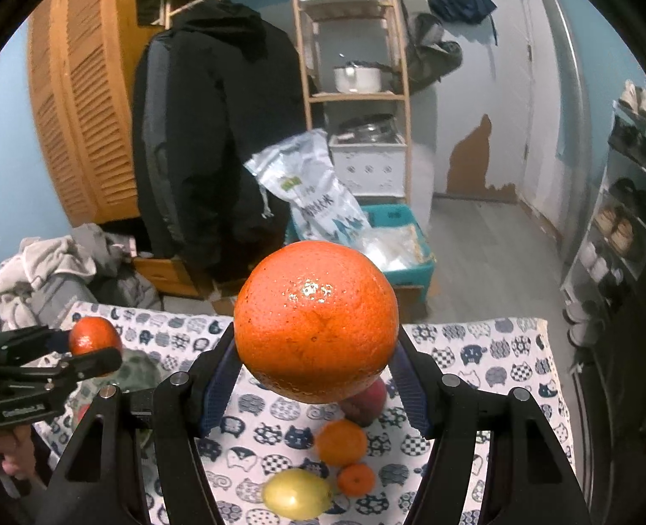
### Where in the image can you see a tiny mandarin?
column 357, row 479

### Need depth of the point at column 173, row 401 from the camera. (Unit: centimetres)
5.9 centimeters

